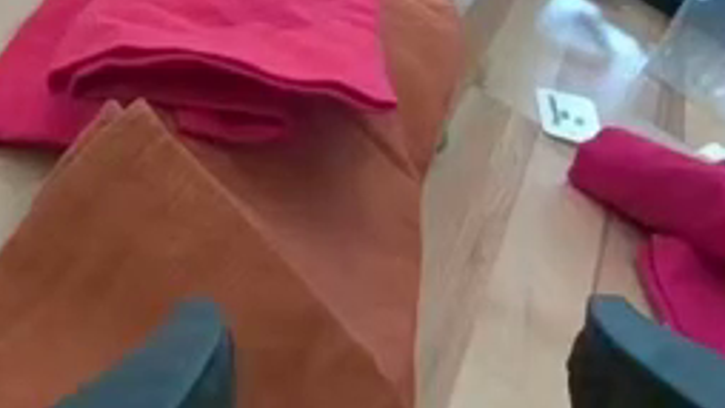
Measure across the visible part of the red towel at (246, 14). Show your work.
Physical size ≈ 14.1 cm
Opposite edges: (26, 21), (377, 11)
Size in the image = sqrt((377 - 26)^2 + (21 - 11)^2) = 351 px
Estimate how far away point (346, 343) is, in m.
0.249
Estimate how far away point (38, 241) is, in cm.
24.2
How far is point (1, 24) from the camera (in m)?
0.371
